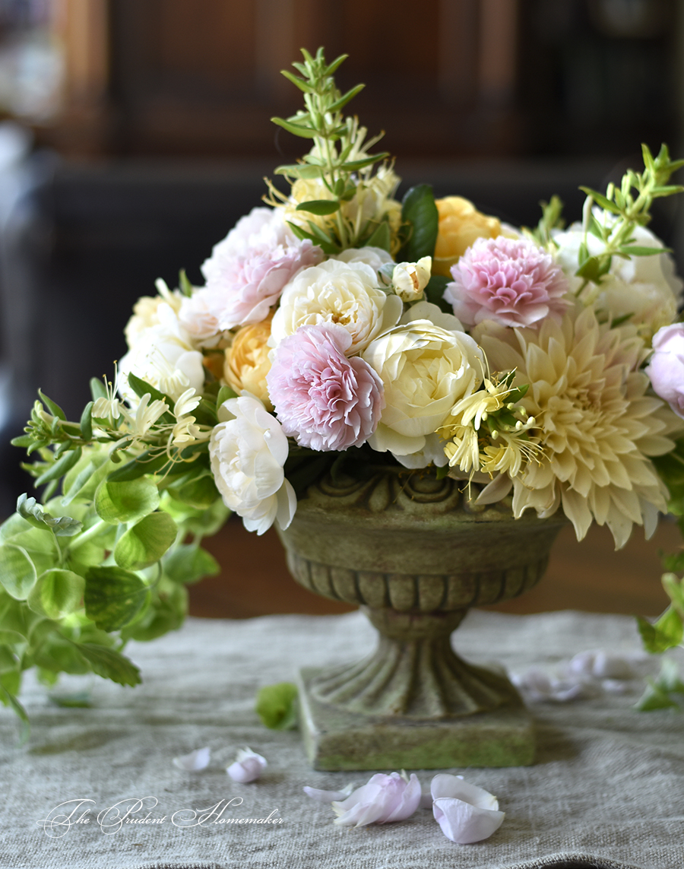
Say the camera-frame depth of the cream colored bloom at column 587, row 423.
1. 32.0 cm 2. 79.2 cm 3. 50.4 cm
2.
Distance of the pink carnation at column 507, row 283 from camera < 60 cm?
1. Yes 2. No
2.
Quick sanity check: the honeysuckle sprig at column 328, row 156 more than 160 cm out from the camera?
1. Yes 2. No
2.
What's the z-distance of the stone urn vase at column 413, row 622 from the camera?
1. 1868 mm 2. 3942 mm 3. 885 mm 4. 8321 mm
3.
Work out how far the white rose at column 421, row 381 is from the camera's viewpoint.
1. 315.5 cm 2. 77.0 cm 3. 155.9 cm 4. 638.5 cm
2.
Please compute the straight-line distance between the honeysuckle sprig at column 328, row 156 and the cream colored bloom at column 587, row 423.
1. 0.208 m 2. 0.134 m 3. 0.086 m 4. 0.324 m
1.
